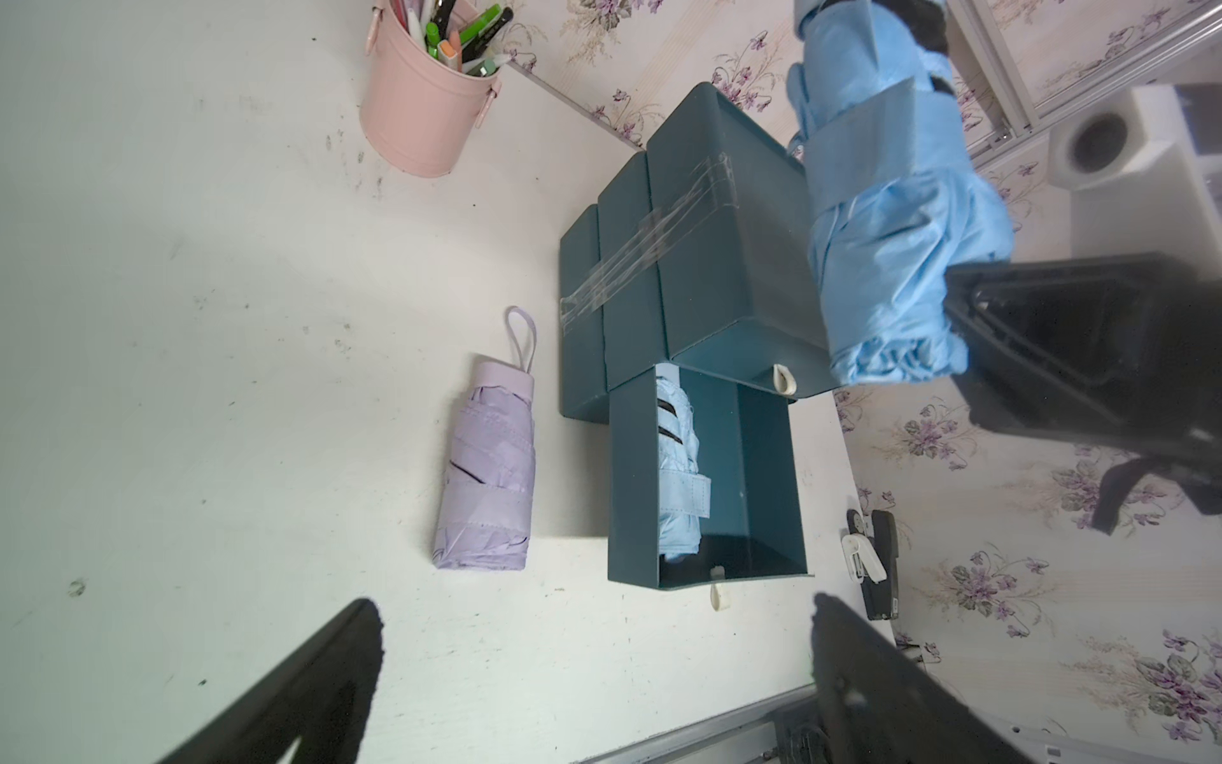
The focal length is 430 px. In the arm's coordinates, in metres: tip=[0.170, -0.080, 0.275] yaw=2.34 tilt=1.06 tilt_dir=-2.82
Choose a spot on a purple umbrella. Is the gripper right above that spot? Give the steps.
Purple umbrella: pixel (481, 539)
Spot straight below the gripper: (362, 600)
Offset right in the picture ≈ 0.063 m
Offset up in the picture ≈ 0.038 m
Picture right, in the arm's axes = (cos(yaw), sin(yaw)) = (cos(2.34), sin(2.34)) = (-0.696, 0.718)
Picture up, in the arm's axes = (-sin(yaw), cos(yaw)) = (-0.718, -0.696)
Move = offset right * picture right + offset up * picture up = 0.063 * (-0.696, 0.718) + 0.038 * (-0.718, -0.696) = (-0.071, 0.019) m
Target = tip + move = (0.170, -0.080) + (-0.071, 0.019) = (0.099, -0.061) m
Length of the move = sqrt((-0.071)^2 + 0.019^2) = 0.073 m
Lined up (within 0.02 m)? 0.073 >= 0.02, so no
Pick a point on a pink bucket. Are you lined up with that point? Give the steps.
Pink bucket: pixel (422, 109)
Spot straight below the gripper: (362, 600)
Offset right in the picture ≈ -0.042 m (as if seen from straight overhead; perspective puts the point's pixel right of the landing spot)
Offset up in the picture ≈ 0.352 m
Picture right, in the arm's axes = (cos(yaw), sin(yaw)) = (cos(2.34), sin(2.34)) = (-0.696, 0.718)
Picture up, in the arm's axes = (-sin(yaw), cos(yaw)) = (-0.718, -0.696)
Move = offset right * picture right + offset up * picture up = -0.042 * (-0.696, 0.718) + 0.352 * (-0.718, -0.696) = (-0.224, -0.275) m
Target = tip + move = (0.170, -0.080) + (-0.224, -0.275) = (-0.054, -0.355) m
Length of the move = sqrt((-0.224)^2 + (-0.275)^2) = 0.355 m
Lined up (within 0.02 m)? 0.355 >= 0.02, so no
